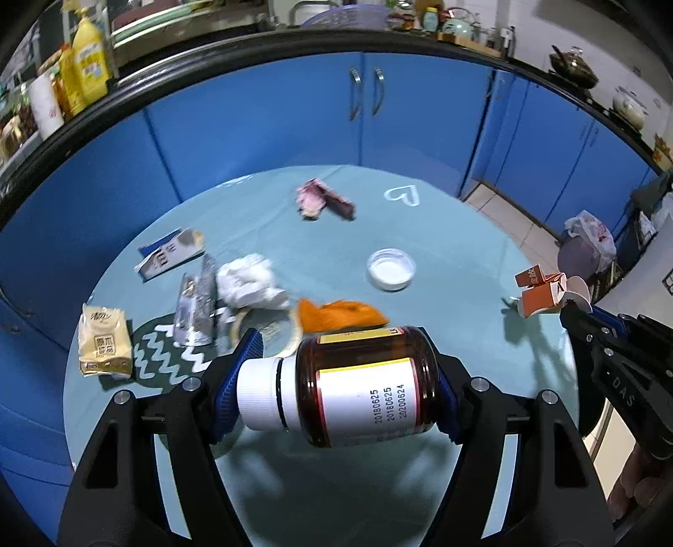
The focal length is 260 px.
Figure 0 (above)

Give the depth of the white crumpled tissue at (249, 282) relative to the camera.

about 0.181 m

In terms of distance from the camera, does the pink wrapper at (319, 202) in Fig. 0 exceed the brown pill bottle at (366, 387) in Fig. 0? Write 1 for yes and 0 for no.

1

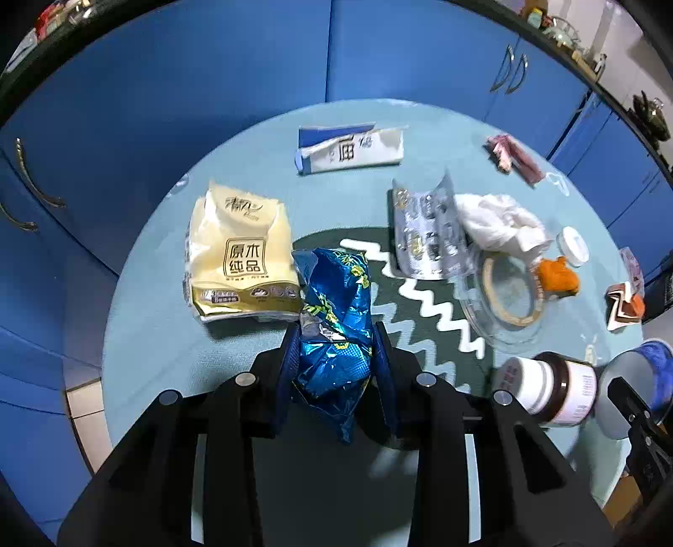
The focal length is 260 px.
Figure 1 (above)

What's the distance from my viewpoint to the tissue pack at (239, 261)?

about 0.123 m

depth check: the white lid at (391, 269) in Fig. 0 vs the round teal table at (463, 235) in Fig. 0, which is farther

the round teal table

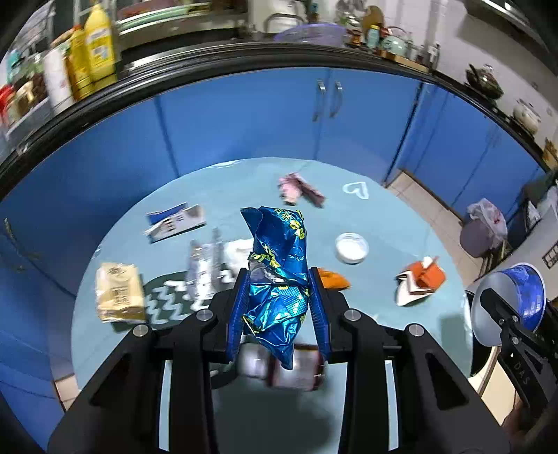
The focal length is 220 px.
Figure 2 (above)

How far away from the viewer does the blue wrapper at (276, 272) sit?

about 0.105 m

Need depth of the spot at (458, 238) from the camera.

about 1.056 m

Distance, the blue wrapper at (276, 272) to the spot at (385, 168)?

about 1.198 m

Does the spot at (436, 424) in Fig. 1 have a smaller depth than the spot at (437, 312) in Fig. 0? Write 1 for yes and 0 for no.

1

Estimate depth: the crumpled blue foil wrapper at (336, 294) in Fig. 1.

about 0.114 m

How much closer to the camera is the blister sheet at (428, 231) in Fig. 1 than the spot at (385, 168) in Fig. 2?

0.917 m

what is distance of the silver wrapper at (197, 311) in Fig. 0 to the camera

about 0.183 m

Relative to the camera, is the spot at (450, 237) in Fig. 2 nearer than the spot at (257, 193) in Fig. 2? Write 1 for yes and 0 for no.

0

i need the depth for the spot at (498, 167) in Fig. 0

about 1.201 m

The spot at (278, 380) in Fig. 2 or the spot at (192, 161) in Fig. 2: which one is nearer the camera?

the spot at (278, 380) in Fig. 2

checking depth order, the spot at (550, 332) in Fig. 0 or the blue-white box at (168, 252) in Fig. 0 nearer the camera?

the spot at (550, 332) in Fig. 0

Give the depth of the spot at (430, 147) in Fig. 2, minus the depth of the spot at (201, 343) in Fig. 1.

0.995 m

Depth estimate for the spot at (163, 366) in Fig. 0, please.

about 0.179 m

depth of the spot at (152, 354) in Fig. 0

about 0.185 m

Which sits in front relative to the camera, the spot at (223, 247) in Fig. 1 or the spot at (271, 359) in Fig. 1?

the spot at (271, 359) in Fig. 1

